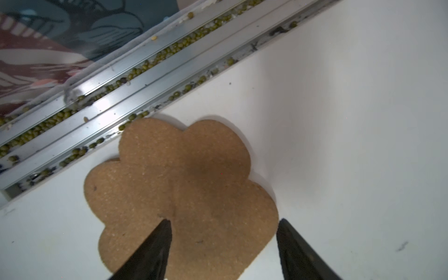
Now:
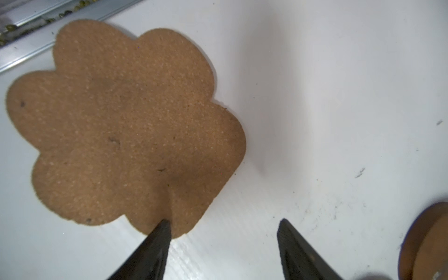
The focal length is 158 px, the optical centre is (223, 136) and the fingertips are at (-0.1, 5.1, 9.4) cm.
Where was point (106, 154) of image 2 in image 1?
[154, 227]
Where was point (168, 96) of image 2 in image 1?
[208, 178]
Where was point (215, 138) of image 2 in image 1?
[249, 215]
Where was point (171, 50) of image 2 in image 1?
[213, 138]
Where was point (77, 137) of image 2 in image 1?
[133, 214]
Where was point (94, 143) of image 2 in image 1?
[145, 219]
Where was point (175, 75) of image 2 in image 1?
[216, 159]
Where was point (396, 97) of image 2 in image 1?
out of view
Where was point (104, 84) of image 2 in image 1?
[156, 170]
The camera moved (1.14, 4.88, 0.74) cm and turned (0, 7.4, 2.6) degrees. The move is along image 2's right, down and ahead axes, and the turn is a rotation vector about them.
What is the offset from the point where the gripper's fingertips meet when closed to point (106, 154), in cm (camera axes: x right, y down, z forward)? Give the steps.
In image 1: (154, 227)
Lens distortion: small
With the camera's turn undone = (154, 227) rotated by (0, -7.4, -2.6) degrees = (133, 237)
Shift in y = 237 − 154 = 83 px
Pixels from centre = 237 − 136 = 101 px
Depth = (focal length × move down − pixels from centre × move ahead) ÷ shift = (158 × 4.88 − 101 × 0.74) ÷ 83 = (771.04 − 74.74) ÷ 83 = 696.3 ÷ 83 = 8.4 cm
Right of the camera = (x − centre x) × depth ÷ focal length = (106 − 223) × 8.4 ÷ 158 = -6.2 cm
Down from the camera = (y − centre y) × depth ÷ focal length = (154 − 136) × 8.4 ÷ 158 = 1.0 cm
From the fingertips = (right, down, depth) − fingertips = (-6.2, 1.0, 8.4) − (-0.1, 5.1, 9.4) = (-6.1, -4.1, -1.0) cm
Between the fingers? no
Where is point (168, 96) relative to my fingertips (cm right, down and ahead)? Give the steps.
In image 1: (208, 178)
Lens distortion: small
With the camera's turn undone = (208, 178) rotated by (0, -7.4, -2.6) degrees = (189, 180)
Shift in y = 180 − 96 = 84 px
Pixels from centre = 180 − 136 = 44 px
Depth = (focal length × move down − pixels from centre × move ahead) ÷ shift = (158 × 4.88 − 44 × 0.74) ÷ 84 = (771.04 − 32.56) ÷ 84 = 738.48 ÷ 84 = 8.8 cm
Right of the camera = (x − centre x) × depth ÷ focal length = (168 − 223) × 8.8 ÷ 158 = -3.1 cm
Down from the camera = (y − centre y) × depth ÷ focal length = (96 − 136) × 8.8 ÷ 158 = -2.2 cm
From the fingertips = (right, down, depth) − fingertips = (-3.1, -2.2, 8.8) − (-0.1, 5.1, 9.4) = (-3.0, -7.3, -0.6) cm
Between the fingers? no
